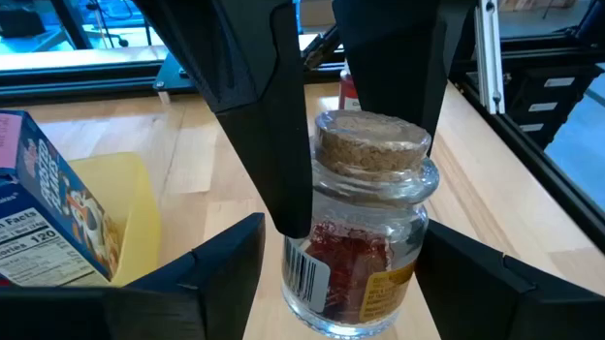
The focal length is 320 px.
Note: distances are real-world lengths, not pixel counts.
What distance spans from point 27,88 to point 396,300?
552 mm

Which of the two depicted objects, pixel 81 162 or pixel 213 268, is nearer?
pixel 213 268

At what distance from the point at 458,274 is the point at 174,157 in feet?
1.077

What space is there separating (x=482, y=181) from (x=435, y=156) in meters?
0.053

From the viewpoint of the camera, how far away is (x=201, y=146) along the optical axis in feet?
1.177

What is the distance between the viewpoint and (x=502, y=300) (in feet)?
0.199

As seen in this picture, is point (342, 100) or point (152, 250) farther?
point (342, 100)

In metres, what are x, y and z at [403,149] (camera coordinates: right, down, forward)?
(0.023, -0.005, 0.070)

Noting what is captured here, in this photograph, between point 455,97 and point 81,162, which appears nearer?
point 81,162

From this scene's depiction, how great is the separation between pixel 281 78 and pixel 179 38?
26mm

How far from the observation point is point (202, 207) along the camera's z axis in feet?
0.969

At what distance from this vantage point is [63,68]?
18.48 inches

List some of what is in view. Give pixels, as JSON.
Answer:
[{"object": "small glass jar", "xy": [357, 228]}]

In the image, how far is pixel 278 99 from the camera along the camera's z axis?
6.5 centimetres

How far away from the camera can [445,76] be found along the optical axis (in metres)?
0.094

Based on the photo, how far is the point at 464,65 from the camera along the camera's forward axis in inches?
17.38

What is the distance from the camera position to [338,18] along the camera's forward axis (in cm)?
11.7

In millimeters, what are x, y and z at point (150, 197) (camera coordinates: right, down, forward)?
(-127, 23, 264)
